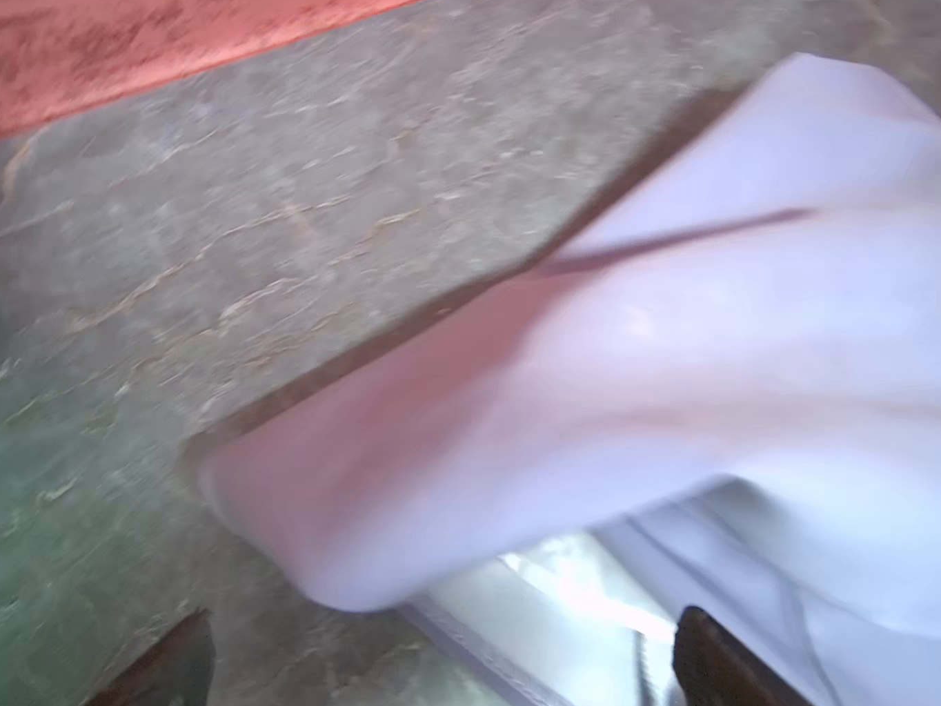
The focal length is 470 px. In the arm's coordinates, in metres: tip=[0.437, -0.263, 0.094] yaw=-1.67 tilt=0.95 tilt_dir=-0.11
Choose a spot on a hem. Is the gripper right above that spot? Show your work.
Hem: pixel (503, 670)
Spot straight below the gripper: (441, 630)
Error right in the picture: about 0.021 m
Error up in the picture: about -0.011 m
Picture right, in the arm's axes = (cos(yaw), sin(yaw)) = (cos(-1.67), sin(-1.67)) = (-0.099, -0.995)
Picture up, in the arm's axes = (-sin(yaw), cos(yaw)) = (0.995, -0.099)
Move = error right * picture right + error up * picture up = 0.021 * (-0.099, -0.995) + (-0.011) * (0.995, -0.099) = (-0.013, -0.020) m
New position = tip + move = (0.437, -0.263) + (-0.013, -0.020) = (0.424, -0.283) m
Distance to move = sqrt((-0.013)^2 + (-0.020)^2) = 0.024 m
Lined up (within 0.02 m)? 0.024 >= 0.02, so no
